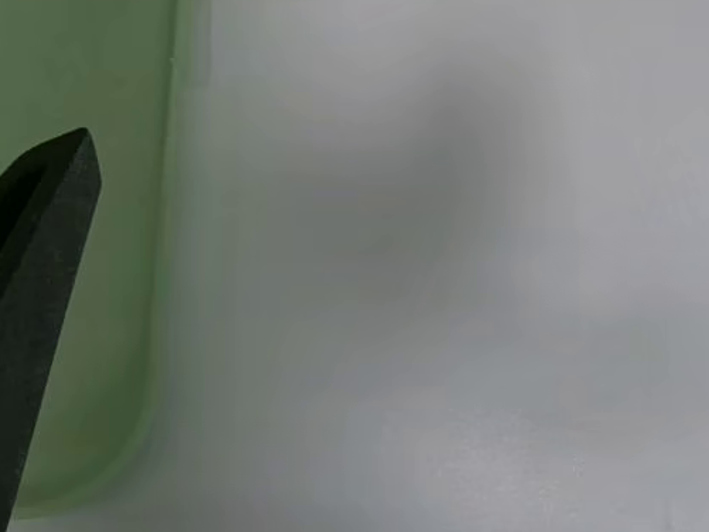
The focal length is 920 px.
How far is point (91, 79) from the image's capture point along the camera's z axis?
0.24 metres

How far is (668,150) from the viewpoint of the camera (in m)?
0.24

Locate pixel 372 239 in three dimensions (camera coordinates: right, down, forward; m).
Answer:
(0.005, -0.007, 0.238)

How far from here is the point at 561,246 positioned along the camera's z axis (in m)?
0.24

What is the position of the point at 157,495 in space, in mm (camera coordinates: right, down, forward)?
(-49, 57, 235)

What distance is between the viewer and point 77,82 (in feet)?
0.79

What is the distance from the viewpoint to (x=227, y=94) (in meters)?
0.24

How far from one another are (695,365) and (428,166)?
0.09 m

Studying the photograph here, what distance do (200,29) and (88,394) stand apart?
0.10 m

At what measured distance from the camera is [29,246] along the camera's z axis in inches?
3.76

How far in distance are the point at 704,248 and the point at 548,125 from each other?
0.169 ft

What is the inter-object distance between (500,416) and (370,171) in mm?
71

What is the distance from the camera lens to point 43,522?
0.23 m

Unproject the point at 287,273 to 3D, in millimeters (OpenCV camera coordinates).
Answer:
(-17, 2, 238)

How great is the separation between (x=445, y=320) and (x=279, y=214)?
51mm

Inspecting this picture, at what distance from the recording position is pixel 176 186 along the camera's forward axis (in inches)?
9.41

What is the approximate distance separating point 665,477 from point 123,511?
5.38 inches

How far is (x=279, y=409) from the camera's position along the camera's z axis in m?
0.24
